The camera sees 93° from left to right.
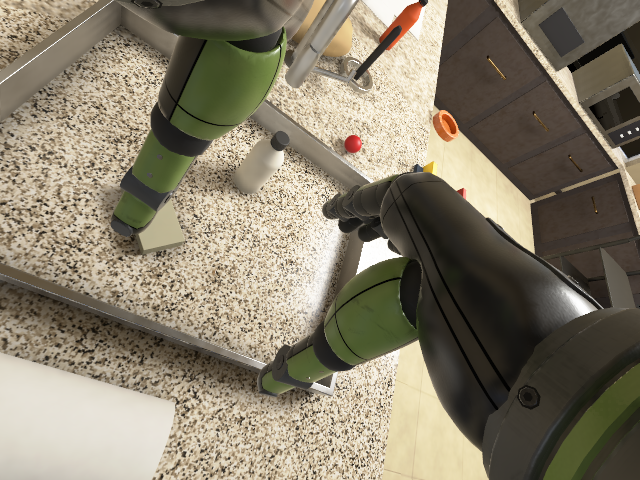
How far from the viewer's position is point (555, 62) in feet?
8.426

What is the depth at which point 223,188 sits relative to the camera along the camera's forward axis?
1.906ft

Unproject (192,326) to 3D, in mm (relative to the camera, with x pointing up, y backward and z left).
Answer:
(-137, -482, 201)

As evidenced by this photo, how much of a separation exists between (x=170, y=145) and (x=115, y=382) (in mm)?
436

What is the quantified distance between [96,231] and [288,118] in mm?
408

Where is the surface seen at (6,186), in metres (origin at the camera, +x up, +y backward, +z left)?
(0.071, -0.407, 0.418)

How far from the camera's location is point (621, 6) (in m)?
2.181

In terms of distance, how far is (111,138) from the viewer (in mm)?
497

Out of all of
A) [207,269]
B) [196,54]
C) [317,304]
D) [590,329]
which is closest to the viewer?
[590,329]

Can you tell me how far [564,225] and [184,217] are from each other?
13.356 feet

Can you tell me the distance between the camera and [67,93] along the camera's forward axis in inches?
18.90

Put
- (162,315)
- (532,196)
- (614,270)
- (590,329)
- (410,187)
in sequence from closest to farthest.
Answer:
(590,329) → (410,187) → (162,315) → (614,270) → (532,196)

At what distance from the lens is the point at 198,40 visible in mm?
84

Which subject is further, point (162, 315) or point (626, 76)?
point (626, 76)

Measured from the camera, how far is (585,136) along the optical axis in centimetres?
300.5

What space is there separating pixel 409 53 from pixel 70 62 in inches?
43.65

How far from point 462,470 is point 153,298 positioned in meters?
2.295

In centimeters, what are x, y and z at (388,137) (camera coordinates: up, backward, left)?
(31.4, -93.7, -21.0)

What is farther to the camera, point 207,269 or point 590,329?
point 207,269

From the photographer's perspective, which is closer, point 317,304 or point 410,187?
point 410,187

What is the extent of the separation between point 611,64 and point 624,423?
3.997 metres

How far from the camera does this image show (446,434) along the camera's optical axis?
6.329 feet

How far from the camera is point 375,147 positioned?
2.903 feet
